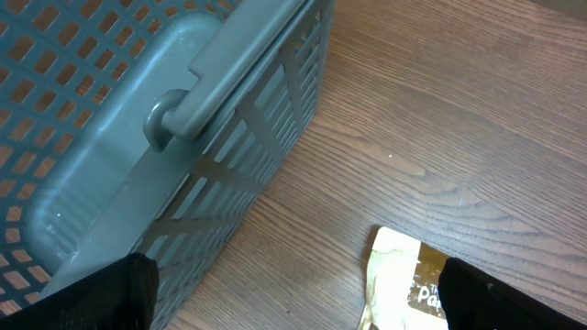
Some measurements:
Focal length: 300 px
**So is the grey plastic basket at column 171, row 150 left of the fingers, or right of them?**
That's left.

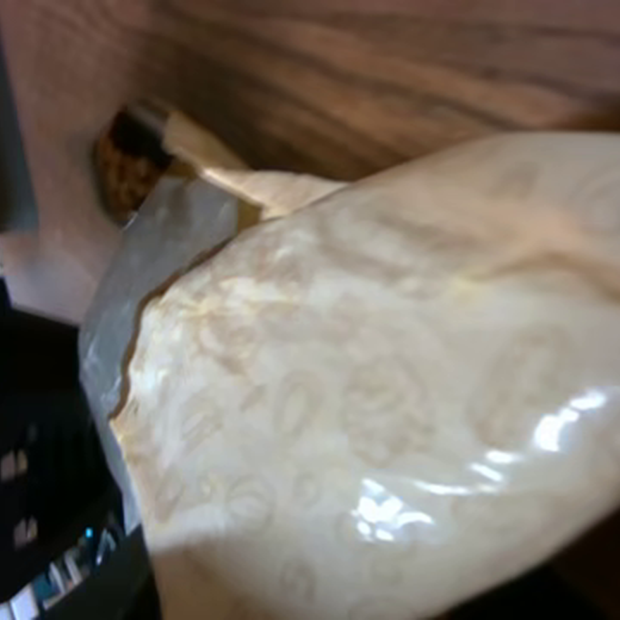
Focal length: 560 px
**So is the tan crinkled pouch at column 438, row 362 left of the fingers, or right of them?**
That's right.

